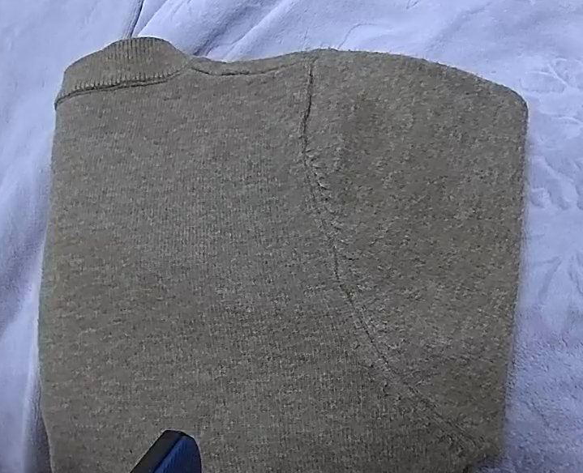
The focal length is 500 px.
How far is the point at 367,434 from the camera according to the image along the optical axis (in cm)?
19.1

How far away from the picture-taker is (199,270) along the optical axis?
0.747 feet

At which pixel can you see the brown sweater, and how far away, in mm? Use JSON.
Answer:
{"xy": [276, 325], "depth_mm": 213}

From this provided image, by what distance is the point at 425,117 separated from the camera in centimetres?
22.2

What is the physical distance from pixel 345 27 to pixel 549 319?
0.207 metres

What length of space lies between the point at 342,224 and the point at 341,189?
1.7cm

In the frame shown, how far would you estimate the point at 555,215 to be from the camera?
227mm

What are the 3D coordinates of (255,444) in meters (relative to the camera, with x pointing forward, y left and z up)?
(0.200, 0.018, -0.087)

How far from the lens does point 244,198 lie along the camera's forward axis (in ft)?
0.763

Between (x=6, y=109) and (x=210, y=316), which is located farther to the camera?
(x=6, y=109)

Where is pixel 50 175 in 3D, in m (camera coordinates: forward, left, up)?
(0.268, 0.142, 0.038)

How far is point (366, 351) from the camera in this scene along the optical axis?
201mm

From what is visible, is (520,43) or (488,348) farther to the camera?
(520,43)

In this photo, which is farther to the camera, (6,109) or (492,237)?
(6,109)

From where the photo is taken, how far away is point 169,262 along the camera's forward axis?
0.763ft

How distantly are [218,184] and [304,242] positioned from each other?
5.3 cm

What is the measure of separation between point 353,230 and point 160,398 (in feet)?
0.380

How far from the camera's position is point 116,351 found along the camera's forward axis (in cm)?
22.7
